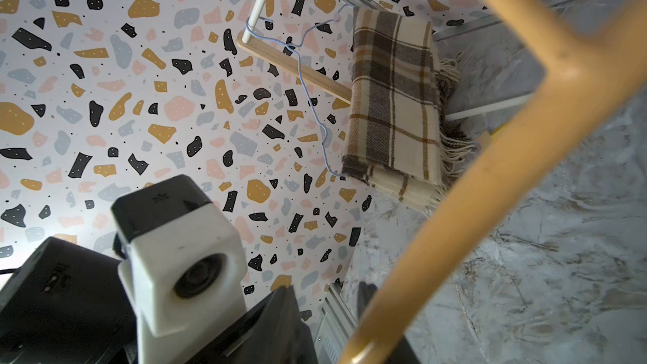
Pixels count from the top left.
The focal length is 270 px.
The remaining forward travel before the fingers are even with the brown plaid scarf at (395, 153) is 34.9 centimetres.
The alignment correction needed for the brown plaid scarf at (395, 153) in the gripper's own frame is 11.5 centimetres to the right and 13.6 centimetres down.
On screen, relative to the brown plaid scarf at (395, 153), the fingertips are lower.
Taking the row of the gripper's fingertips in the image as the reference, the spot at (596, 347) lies below it.
